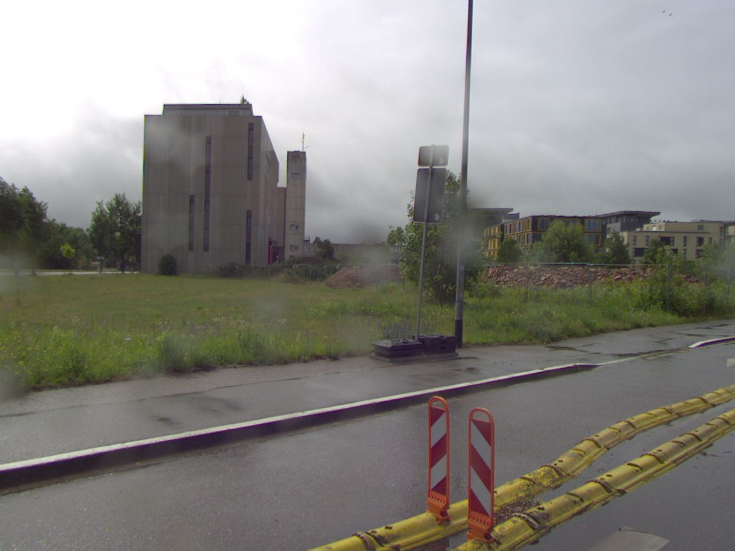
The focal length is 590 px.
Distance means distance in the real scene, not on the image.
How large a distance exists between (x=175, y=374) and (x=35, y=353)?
78.2 inches

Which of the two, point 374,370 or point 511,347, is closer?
point 374,370

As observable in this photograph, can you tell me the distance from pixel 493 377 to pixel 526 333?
234 inches

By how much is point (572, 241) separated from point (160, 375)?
258ft

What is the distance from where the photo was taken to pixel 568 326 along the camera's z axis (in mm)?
15730

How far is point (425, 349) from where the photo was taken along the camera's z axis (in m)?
10.2

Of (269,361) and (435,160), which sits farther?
(435,160)

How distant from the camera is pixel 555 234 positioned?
80909 millimetres

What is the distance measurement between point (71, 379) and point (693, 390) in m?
8.07

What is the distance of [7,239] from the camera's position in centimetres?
5661

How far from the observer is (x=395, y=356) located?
9.71 meters

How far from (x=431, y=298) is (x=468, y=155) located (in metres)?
12.0

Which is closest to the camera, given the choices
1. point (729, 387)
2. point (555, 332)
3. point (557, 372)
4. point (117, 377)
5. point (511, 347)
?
point (117, 377)

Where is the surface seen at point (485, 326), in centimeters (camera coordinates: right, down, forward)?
(289, 124, 1516)

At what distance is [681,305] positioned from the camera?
2294 centimetres

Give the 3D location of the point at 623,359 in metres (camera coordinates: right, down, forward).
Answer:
(4.75, 1.53, 11.81)

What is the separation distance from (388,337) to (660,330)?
1011 cm

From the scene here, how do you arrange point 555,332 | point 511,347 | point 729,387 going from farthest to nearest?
point 555,332, point 511,347, point 729,387

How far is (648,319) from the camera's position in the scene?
64.3 ft

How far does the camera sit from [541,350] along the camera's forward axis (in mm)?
12661

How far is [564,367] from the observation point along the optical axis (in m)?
10.1

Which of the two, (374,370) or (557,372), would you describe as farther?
(557,372)

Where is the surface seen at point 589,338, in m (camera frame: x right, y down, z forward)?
(5.32, 1.49, 15.13)
